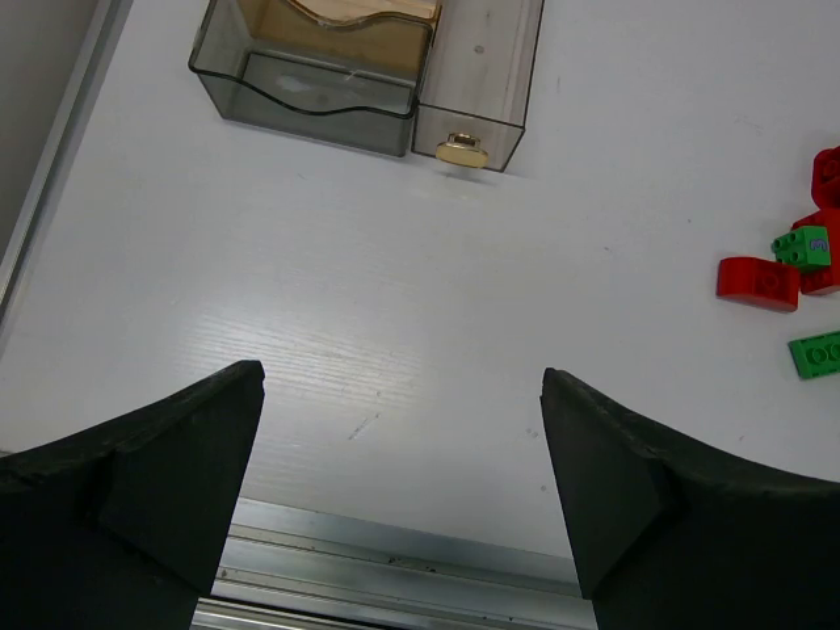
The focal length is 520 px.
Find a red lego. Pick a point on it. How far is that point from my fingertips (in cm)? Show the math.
Where the fingertips would meet: at (399, 377), depth ≈ 14.9 cm
Red lego: at (751, 281), depth ≈ 39.6 cm
Ahead = object depth - fingertip depth = 39.6 - 14.9 = 24.7 cm
Right of the fingertips ≈ 26.3 cm
Down from the fingertips ≈ -4.6 cm
Total distance = √(ahead² + right² + down²) = √(24.7² + 26.3² + (-4.6)²) = 36.4 cm
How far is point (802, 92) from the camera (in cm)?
46.2
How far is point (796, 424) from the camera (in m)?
0.40
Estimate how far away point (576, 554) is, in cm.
11.5
